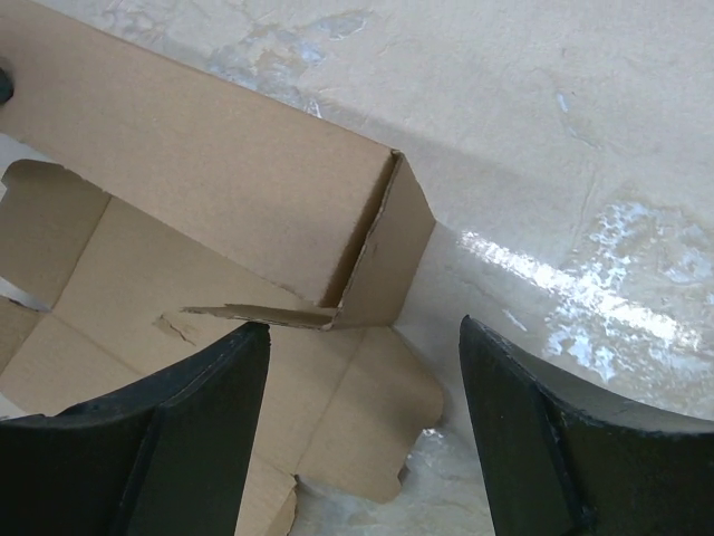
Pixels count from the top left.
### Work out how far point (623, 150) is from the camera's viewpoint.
about 186 millimeters

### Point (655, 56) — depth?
about 186 millimeters

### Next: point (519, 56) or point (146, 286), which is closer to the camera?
point (519, 56)

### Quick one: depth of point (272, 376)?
about 218 millimeters

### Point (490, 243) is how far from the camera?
about 198 millimeters

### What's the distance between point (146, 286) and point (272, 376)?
about 91 millimeters

